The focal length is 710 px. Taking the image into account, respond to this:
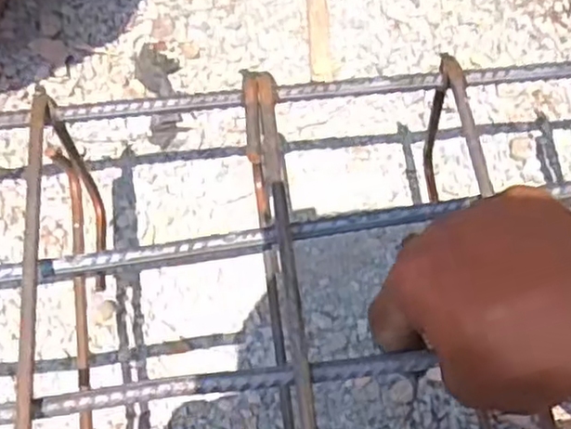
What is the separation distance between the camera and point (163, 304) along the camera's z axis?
0.53 m

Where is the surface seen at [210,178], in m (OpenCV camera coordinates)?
(-0.060, -0.028, 0.569)

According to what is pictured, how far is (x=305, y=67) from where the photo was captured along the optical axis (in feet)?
2.02

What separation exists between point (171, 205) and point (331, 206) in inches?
4.99

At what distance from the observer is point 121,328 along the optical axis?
517 mm

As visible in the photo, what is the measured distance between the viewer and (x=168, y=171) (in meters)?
0.57

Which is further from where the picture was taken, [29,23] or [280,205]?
[29,23]

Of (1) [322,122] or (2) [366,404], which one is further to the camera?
(1) [322,122]

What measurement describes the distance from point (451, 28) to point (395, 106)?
0.10m

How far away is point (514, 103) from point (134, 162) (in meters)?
0.32

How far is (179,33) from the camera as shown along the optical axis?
2.051 feet

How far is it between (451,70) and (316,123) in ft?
0.68

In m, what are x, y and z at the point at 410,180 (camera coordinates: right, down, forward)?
(0.102, -0.028, 0.580)

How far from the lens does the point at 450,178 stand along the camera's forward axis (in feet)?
1.89

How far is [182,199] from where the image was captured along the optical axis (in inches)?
22.12

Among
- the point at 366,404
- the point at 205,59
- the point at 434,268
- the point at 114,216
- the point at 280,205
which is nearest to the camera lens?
the point at 434,268

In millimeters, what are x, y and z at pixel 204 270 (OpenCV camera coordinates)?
(-61, 42, 540)

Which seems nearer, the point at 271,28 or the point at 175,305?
the point at 175,305

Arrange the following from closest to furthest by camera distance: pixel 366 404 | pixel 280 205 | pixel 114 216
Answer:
pixel 280 205, pixel 366 404, pixel 114 216

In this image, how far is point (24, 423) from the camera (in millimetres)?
302

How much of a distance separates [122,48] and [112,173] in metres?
0.12

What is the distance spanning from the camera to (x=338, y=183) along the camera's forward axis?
0.58m

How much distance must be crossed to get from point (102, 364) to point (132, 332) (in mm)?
29
